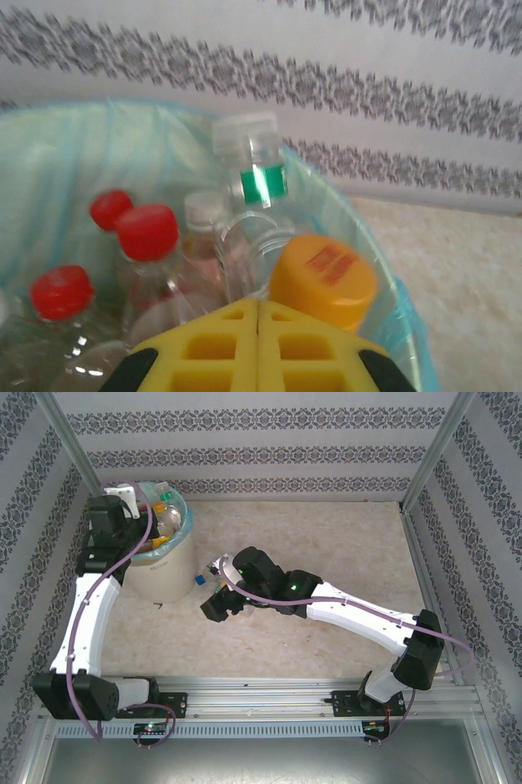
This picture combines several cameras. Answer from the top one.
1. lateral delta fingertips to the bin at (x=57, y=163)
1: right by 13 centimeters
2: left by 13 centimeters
2
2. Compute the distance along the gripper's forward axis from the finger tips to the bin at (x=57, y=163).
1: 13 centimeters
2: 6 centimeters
1
